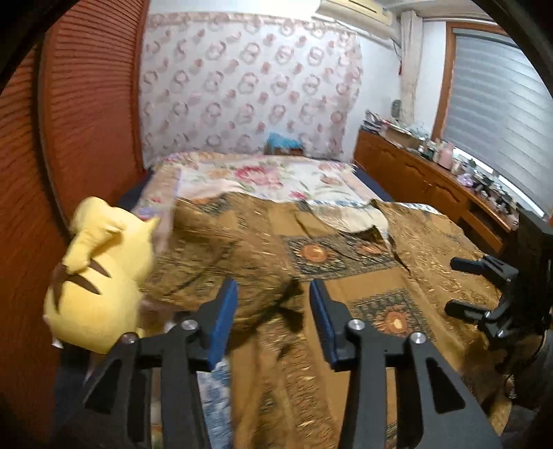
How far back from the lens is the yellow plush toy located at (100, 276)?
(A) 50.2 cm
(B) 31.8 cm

B

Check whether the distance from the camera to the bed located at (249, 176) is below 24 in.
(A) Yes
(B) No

B

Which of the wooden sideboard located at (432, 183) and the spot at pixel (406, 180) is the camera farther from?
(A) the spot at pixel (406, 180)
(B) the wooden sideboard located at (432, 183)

A

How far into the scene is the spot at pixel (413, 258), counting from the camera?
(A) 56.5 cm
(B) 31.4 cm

B

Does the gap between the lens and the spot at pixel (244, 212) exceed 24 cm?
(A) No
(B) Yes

B

